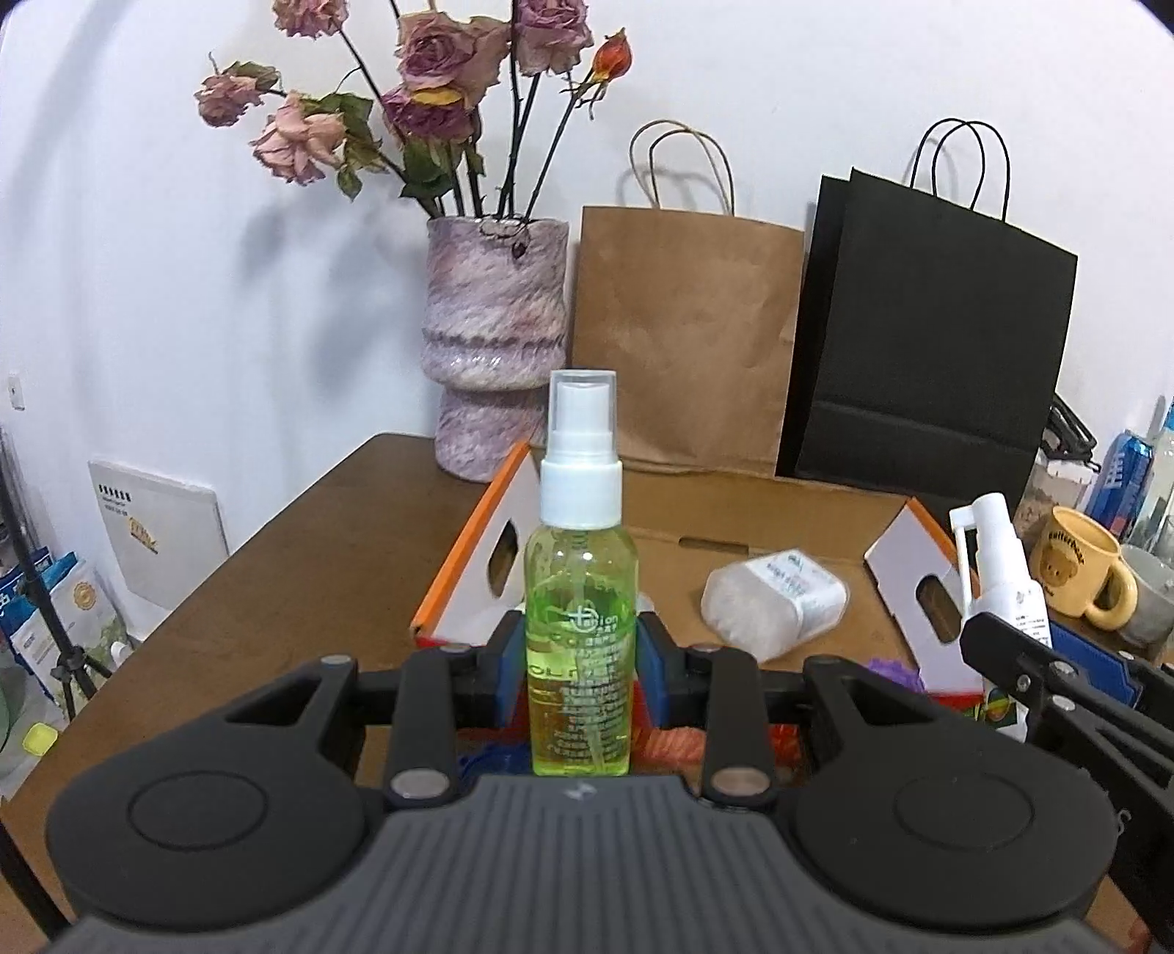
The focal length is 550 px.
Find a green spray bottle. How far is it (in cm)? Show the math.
Position in the image: (580, 558)
Opposite edges: (524, 572), (637, 572)
Apparent span = 637 − 524 = 113 px
Physical span ≈ 2.9 cm
Depth = focal length × physical span / apparent span = 550 × 2.9 / 113 = 14.1 cm
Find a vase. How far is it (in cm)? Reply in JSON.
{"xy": [495, 316], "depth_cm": 42.6}
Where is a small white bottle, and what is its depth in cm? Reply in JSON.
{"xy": [1012, 594], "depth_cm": 14.0}
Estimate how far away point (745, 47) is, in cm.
38.6
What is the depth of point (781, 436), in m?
0.503
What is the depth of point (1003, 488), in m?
0.416
